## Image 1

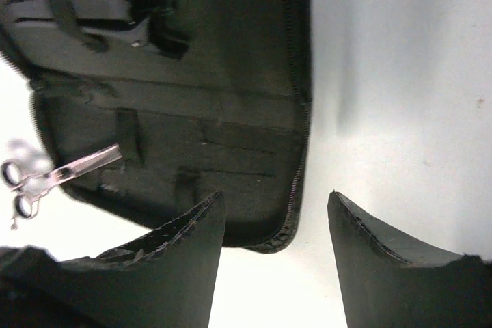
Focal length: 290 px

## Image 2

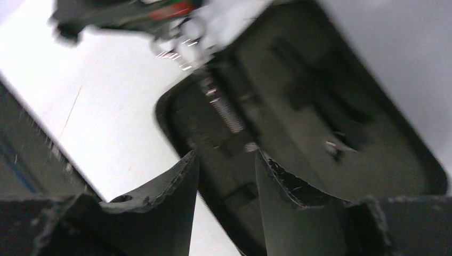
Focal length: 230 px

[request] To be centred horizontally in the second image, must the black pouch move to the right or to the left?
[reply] left
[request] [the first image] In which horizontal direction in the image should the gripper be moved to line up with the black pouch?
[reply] left
